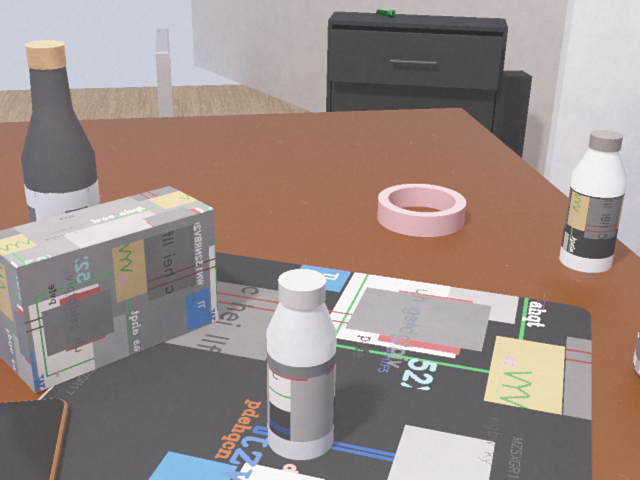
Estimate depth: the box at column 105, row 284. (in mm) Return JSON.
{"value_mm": 628}
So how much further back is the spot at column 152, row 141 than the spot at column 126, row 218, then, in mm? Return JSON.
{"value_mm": 523}
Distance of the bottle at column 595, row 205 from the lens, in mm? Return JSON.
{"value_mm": 793}
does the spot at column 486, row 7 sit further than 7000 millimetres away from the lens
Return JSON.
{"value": false}
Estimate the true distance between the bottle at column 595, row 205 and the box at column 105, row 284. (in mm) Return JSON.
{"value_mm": 463}
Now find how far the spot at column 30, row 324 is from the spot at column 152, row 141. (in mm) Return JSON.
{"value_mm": 614}
